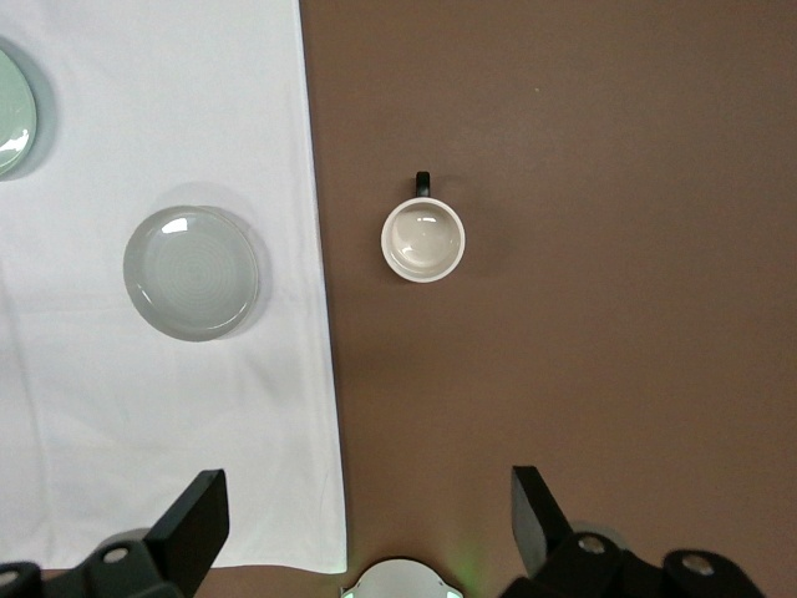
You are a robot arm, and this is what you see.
Provide the 3D position vector of the mug in the camera's frame, axes x right, y up, z backward, in meters.
=> 0.029, 0.079, -0.625
